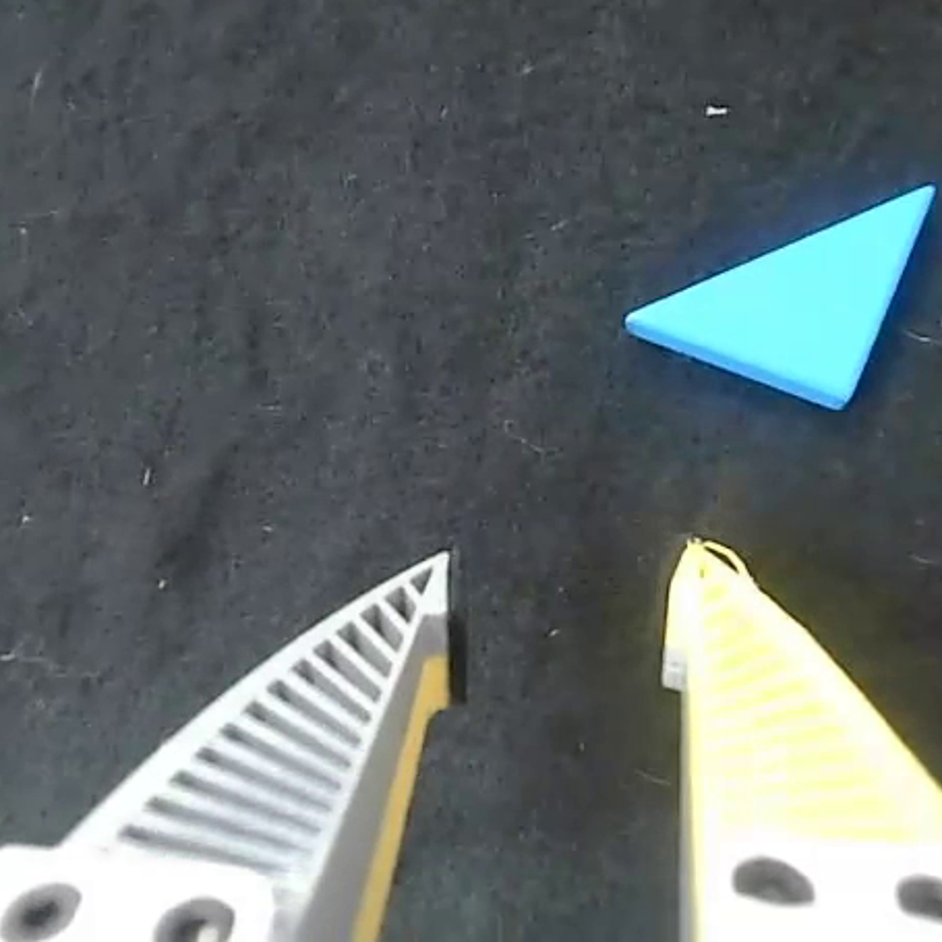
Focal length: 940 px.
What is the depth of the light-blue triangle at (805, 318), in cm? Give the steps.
Physical span ≈ 2.5 cm
Edges: (776, 249), (843, 405)
Span in the image = √((843 − 776)² + (405 − 249)²) = 170 px
Distance from the camera = focal length × physical span ÷ span in the image = 940 × 2.5 ÷ 170 = 13.8 cm
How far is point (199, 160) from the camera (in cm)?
17.0
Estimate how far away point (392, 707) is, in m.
0.101
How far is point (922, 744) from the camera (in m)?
0.128
